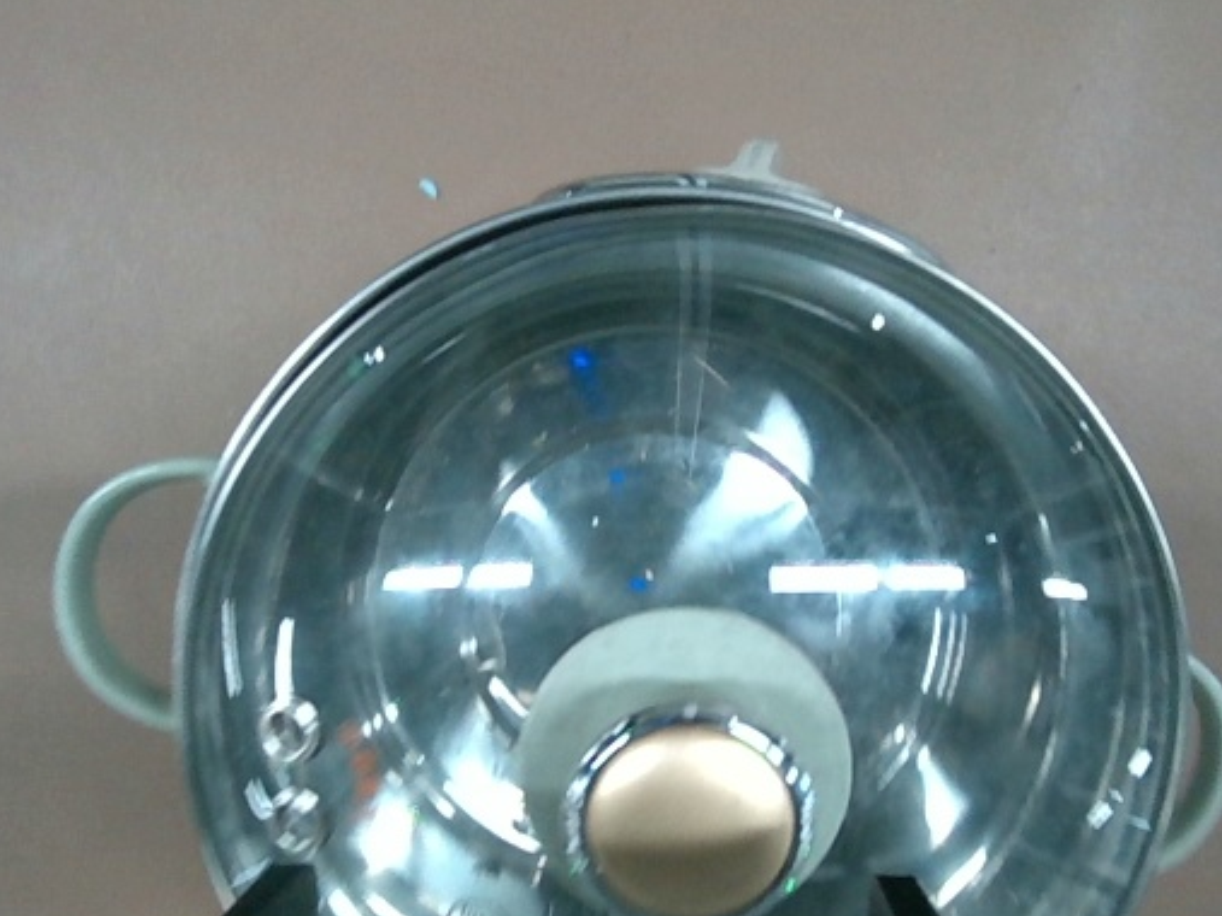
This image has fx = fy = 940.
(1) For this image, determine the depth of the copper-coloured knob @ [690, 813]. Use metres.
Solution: 0.172 metres or so.
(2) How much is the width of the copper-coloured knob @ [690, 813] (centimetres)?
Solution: Just about 3.8 centimetres.
